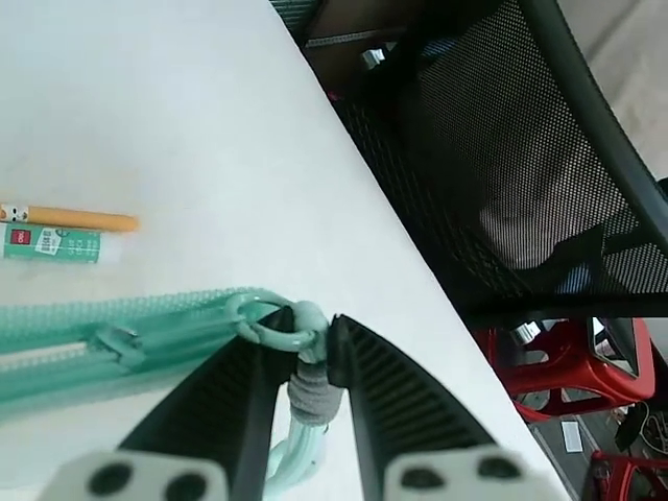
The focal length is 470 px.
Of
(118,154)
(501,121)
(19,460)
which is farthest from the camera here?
(501,121)

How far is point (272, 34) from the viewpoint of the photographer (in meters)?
0.487

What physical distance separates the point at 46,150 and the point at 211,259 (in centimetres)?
13.2

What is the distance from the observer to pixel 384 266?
18.29 inches

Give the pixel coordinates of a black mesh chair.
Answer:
(491, 177)

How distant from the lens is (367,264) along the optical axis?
453 millimetres

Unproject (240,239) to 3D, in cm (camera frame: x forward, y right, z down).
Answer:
(38.3, -7.1, -0.3)

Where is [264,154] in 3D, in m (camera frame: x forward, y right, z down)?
(0.427, -0.057, -0.079)

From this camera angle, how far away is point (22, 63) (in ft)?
1.091

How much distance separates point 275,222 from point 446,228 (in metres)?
0.255

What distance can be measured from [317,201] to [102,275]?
0.654 feet

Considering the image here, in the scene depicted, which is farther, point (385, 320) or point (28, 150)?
point (385, 320)

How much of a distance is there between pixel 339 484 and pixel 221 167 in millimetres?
266

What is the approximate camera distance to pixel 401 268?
0.478m

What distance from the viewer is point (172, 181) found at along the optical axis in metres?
0.368

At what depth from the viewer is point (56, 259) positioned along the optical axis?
301mm

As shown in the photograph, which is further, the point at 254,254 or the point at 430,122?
the point at 430,122

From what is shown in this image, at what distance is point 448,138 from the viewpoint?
52.5cm
